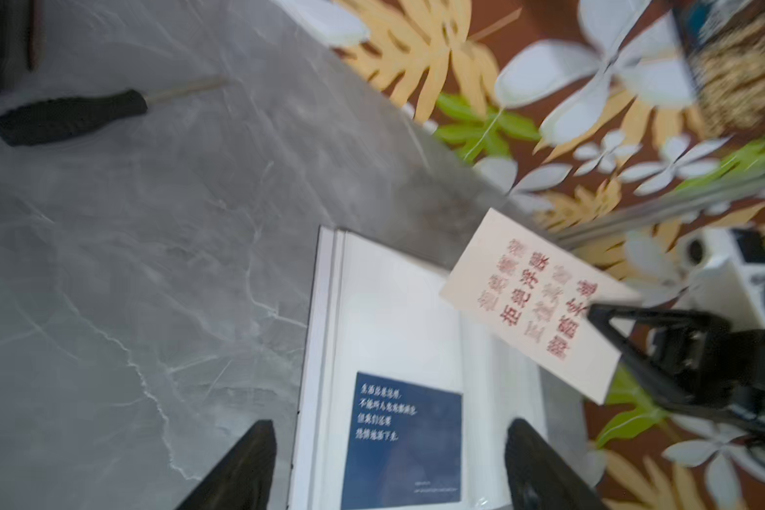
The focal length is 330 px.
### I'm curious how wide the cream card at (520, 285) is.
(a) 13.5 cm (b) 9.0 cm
(b)

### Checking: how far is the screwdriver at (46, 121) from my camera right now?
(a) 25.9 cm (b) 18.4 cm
(b)

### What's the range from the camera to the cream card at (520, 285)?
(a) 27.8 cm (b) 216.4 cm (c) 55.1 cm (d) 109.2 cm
(a)

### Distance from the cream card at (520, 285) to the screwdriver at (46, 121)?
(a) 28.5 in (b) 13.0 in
(b)

